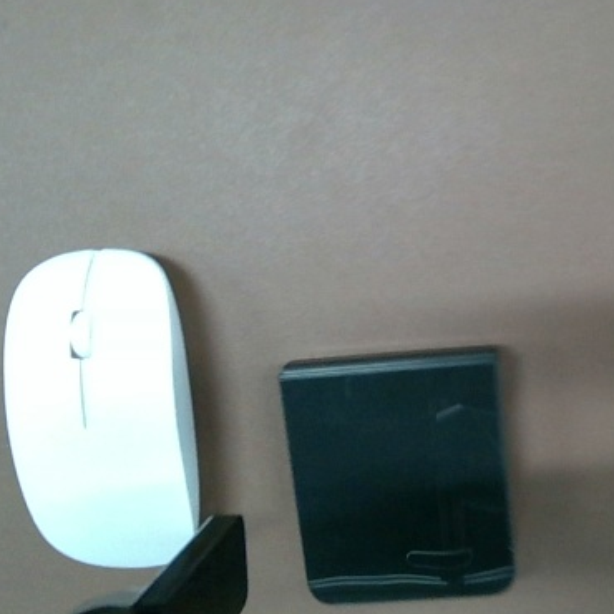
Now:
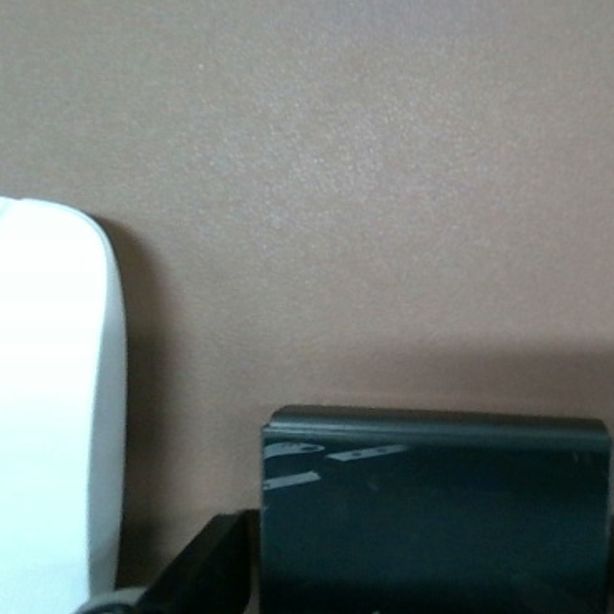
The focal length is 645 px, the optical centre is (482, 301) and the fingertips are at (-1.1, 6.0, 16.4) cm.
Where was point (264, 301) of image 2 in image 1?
[268, 295]
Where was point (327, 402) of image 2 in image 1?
[319, 355]
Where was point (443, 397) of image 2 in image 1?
[402, 342]
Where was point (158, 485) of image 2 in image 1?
[216, 425]
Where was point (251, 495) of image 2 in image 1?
[277, 420]
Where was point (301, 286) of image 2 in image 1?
[291, 281]
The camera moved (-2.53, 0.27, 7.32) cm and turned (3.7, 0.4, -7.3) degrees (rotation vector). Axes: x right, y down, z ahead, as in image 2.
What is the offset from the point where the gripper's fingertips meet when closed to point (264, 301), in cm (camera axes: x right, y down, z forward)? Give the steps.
Same point in image 1: (268, 295)
Lens distortion: small
With the camera's turn undone = (268, 295) rotated by (-3.7, -0.4, 7.3) degrees = (263, 309)
Parallax in y = 309 - 301 = 8 px, too small to triangulate
Depth: about 14.9 cm
Right of the camera = (x - centre x) * depth / focal length = (264 - 482) * 14.9 / 645 = -5.0 cm
Down from the camera = (y - centre y) * depth / focal length = (301 - 301) * 14.9 / 645 = 0.0 cm
From the fingertips = (right, down, depth) - fingertips = (-5.0, 0.0, 14.9) - (-1.1, 6.0, 16.4) = (-3.9, -6.0, -1.5) cm
Between the fingers? no
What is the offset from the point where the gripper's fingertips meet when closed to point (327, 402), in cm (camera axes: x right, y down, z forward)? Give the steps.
Same point in image 1: (319, 355)
Lens distortion: small
With the camera's turn undone = (319, 355) rotated by (-3.7, -0.4, 7.3) degrees = (305, 376)
Parallax in y = 376 - 402 = -26 px
Pixels from centre = 376 - 301 = 75 px
Depth = (focal length * move down - pixels from centre * move ahead) / parallax = (645 * 0.27 - 75 * 7.32) / (-26) = (174.15 - 549) / (-26) = -374.85 / (-26) = 14.4 cm
Right of the camera = (x - centre x) * depth / focal length = (327 - 482) * 14.4 / 645 = -3.5 cm
Down from the camera = (y - centre y) * depth / focal length = (402 - 301) * 14.4 / 645 = 2.3 cm
From the fingertips = (right, down, depth) - fingertips = (-3.5, 2.3, 14.4) - (-1.1, 6.0, 16.4) = (-2.4, -3.7, -2.0) cm
Between the fingers? no
